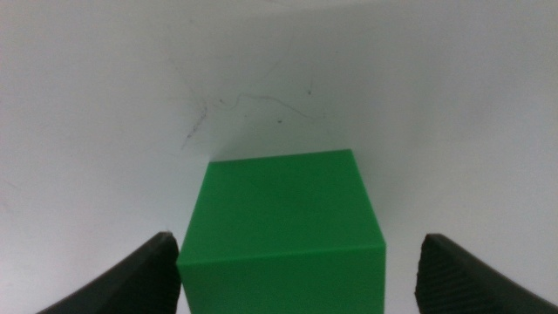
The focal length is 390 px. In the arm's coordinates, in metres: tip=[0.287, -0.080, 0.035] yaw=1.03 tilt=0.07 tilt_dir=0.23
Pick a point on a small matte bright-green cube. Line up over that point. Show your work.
Small matte bright-green cube: pixel (283, 249)
Spot straight below the gripper: (291, 220)
Error right in the picture ≈ -0.005 m
Error up in the picture ≈ 0.022 m (measured parallel to the ground, though from here the point appears below the landing spot)
Picture right, in the arm's axes = (cos(yaw), sin(yaw)) = (cos(1.03), sin(1.03)) = (0.515, 0.857)
Picture up, in the arm's axes = (-sin(yaw), cos(yaw)) = (-0.857, 0.515)
Move = error right × picture right + error up × picture up = -0.005 × (0.515, 0.857) + 0.022 × (-0.857, 0.515) = (-0.021, 0.007) m
New position = tip + move = (0.287, -0.080) + (-0.021, 0.007) = (0.266, -0.073) m
Distance to move = √((-0.021)² + 0.007²) = 0.022 m
Lined up before moving (within 0.02 m)? 0.022 ≥ 0.02, so no
